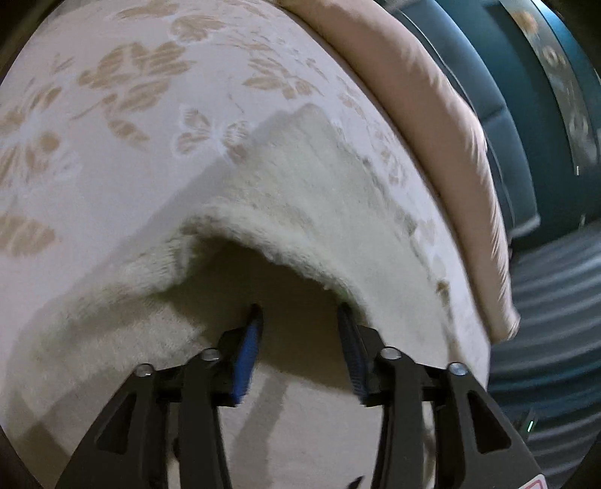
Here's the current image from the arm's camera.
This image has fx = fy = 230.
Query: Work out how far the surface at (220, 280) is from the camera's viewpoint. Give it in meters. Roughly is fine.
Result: The depth is 0.12m.
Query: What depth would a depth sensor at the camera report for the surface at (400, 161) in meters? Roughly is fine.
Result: 0.38m.
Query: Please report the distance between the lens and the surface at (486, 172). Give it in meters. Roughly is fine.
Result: The camera is 0.44m from the surface at (486, 172).
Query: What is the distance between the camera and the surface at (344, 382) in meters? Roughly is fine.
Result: It's roughly 0.16m from the lens.
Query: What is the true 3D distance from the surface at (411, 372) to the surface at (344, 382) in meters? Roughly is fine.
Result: Estimated: 0.11m.
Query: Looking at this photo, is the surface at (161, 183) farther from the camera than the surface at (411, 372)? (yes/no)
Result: yes
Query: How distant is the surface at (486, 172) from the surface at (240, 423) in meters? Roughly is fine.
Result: Around 0.69m, point to point.
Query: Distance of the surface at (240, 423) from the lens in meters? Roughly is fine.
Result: Roughly 0.10m from the viewpoint.
